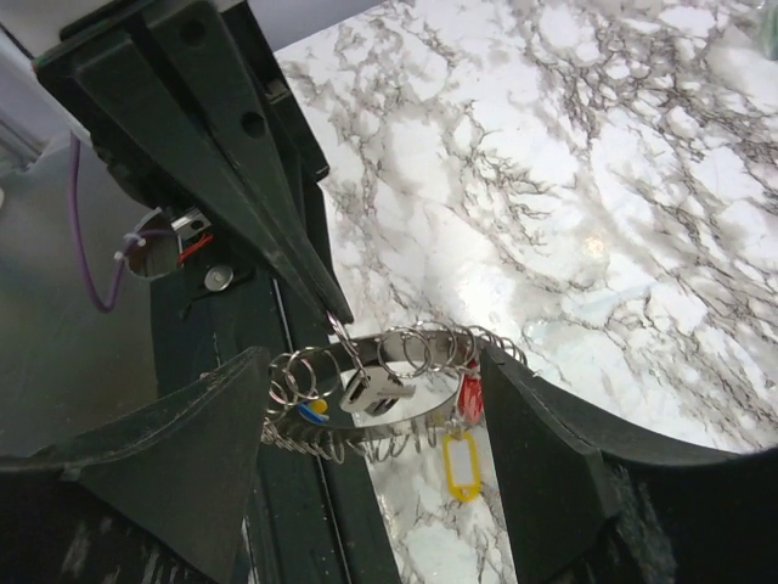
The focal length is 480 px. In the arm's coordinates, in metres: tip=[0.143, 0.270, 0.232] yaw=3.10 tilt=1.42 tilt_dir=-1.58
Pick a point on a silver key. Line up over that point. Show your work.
Silver key: at (371, 392)
Going straight down, the gripper lands at: (453, 482)
Offset right in the picture ≈ -0.015 m
Offset up in the picture ≈ 0.008 m
Picture right, in the arm's axes = (cos(yaw), sin(yaw)) = (cos(3.10), sin(3.10)) = (-0.999, 0.042)
Picture up, in the arm's axes = (-sin(yaw), cos(yaw)) = (-0.042, -0.999)
Move = offset right × picture right + offset up × picture up = -0.015 × (-0.999, 0.042) + 0.008 × (-0.042, -0.999) = (0.015, -0.009) m
New position = tip + move = (0.143, 0.270) + (0.015, -0.009) = (0.158, 0.261) m
Distance to move = √(0.015² + (-0.009)²) = 0.017 m
Already lined up (within 0.02 m)? 0.017 < 0.02, so yes
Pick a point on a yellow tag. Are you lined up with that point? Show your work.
Yellow tag: at (462, 465)
Going straight down, the gripper lands at: (453, 482)
Offset right in the picture ≈ 0.007 m
Offset up in the picture ≈ 0.011 m
Picture right, in the arm's axes = (cos(yaw), sin(yaw)) = (cos(3.10), sin(3.10)) = (-0.999, 0.042)
Picture up, in the arm's axes = (-sin(yaw), cos(yaw)) = (-0.042, -0.999)
Move = offset right × picture right + offset up × picture up = 0.007 × (-0.999, 0.042) + 0.011 × (-0.042, -0.999) = (-0.007, -0.011) m
New position = tip + move = (0.143, 0.270) + (-0.007, -0.011) = (0.136, 0.259) m
Distance to move = √((-0.007)² + (-0.011)²) = 0.013 m
Lined up (within 0.02 m)? 0.013 < 0.02, so yes
